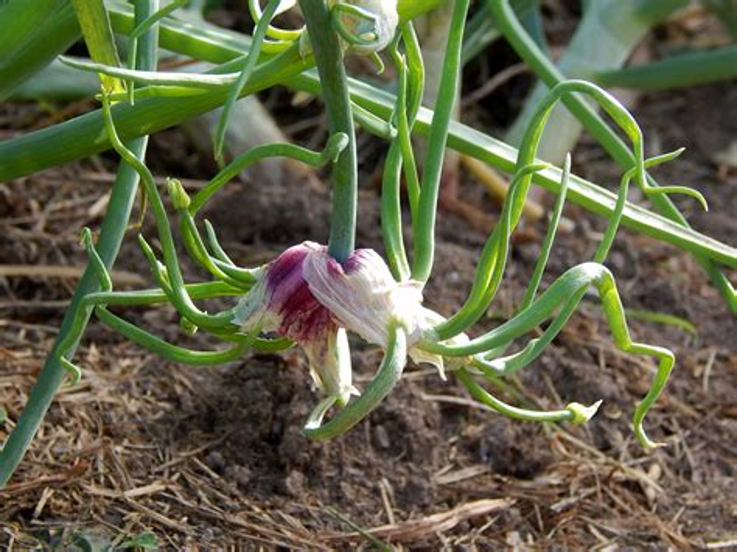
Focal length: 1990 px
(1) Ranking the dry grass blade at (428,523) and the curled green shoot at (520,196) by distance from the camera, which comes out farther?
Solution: dry grass blade
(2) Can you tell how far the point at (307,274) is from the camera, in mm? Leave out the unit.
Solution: 634
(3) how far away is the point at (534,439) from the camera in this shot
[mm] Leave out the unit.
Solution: 858
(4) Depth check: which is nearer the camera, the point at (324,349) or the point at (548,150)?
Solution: point at (324,349)
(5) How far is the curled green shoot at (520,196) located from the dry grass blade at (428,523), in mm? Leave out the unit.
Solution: 186
